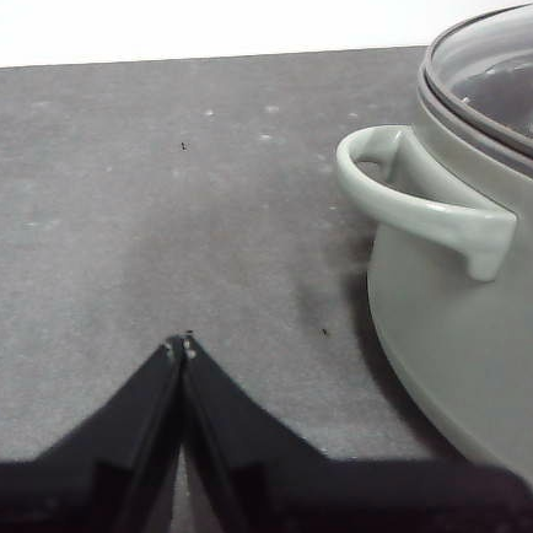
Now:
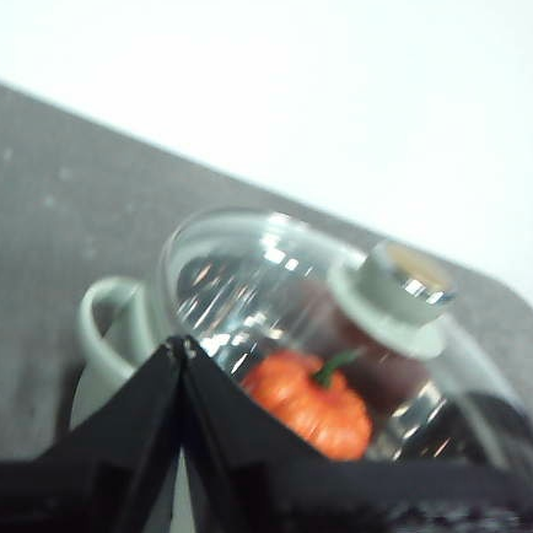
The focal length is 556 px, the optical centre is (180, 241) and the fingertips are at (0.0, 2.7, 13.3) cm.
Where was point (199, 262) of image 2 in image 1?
[482, 81]
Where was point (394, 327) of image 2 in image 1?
out of view
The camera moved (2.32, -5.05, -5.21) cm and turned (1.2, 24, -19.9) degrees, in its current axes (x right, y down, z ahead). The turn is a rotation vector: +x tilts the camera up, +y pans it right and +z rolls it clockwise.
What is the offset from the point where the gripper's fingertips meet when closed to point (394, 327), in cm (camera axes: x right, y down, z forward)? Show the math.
Match in image 1: out of view, so can't triangulate
Depth ~ 27.2 cm
Right of the camera = (x - centre x) * depth / focal length = (394 - 180) * 27.2 / 556 = 10.5 cm
Down from the camera = (y - centre y) * depth / focal length = (327 - 241) * 27.2 / 556 = 4.2 cm
From the fingertips = (right, down, depth) - fingertips = (10.5, 4.2, 27.2) - (0.0, 2.7, 13.3) = (10.5, 1.5, 13.9) cm
Between the fingers? no
